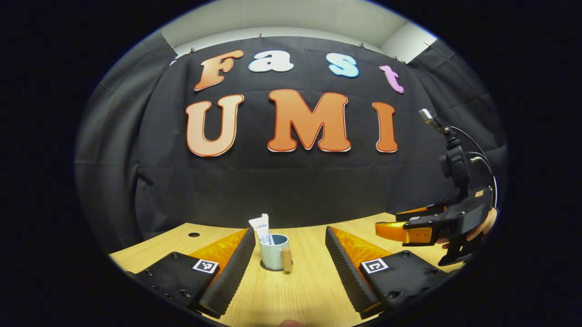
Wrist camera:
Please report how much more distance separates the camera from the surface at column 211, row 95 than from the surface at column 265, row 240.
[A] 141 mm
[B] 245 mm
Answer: B
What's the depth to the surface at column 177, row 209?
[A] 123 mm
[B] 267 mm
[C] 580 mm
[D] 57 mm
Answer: C
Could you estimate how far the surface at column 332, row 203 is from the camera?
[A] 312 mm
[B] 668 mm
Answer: B
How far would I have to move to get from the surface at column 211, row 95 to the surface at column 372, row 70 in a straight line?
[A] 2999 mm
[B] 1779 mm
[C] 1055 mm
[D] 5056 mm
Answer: C
